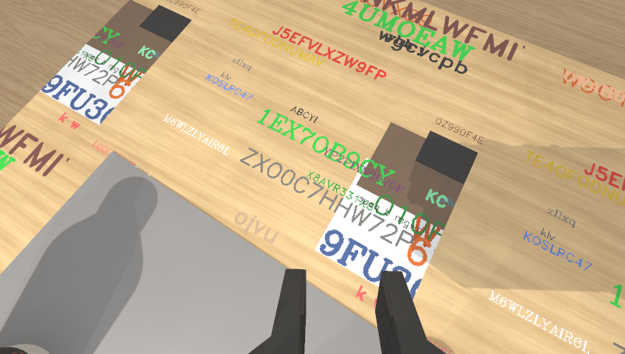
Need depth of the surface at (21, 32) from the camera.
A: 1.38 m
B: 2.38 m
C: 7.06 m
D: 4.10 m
A
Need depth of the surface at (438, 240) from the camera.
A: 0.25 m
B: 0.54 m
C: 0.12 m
A
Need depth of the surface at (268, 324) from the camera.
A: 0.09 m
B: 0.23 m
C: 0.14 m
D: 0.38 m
B
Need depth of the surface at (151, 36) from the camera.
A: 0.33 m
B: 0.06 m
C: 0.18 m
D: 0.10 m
A
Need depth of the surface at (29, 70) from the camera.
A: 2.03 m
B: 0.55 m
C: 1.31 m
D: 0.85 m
C
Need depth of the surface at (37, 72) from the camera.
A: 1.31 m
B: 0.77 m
A
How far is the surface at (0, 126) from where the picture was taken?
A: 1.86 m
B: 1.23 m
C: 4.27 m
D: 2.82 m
B
